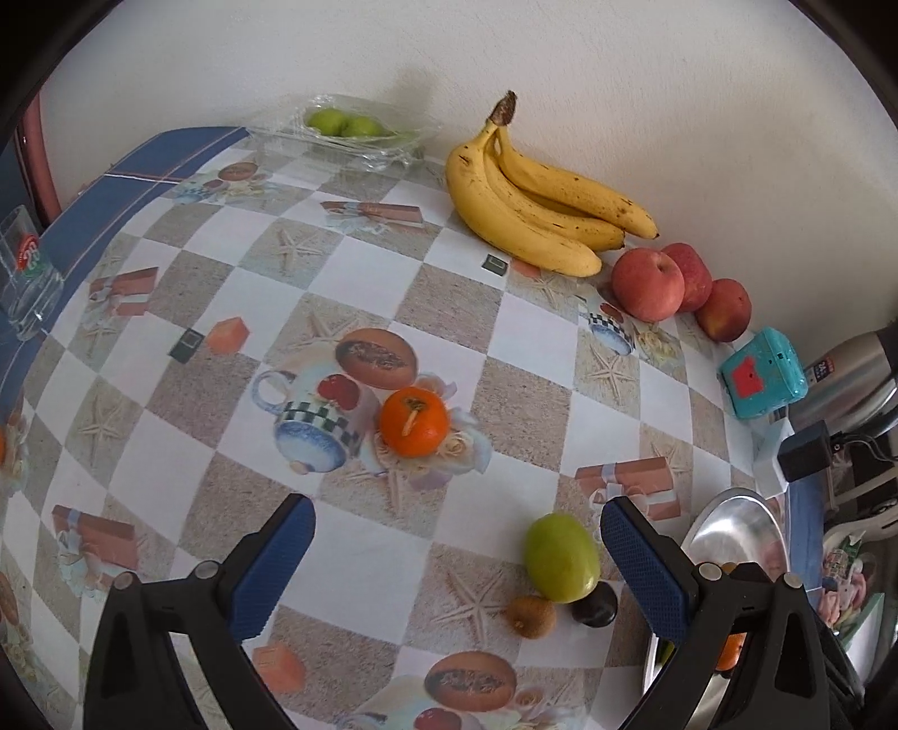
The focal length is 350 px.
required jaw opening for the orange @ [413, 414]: 4 cm
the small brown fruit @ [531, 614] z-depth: 15 cm
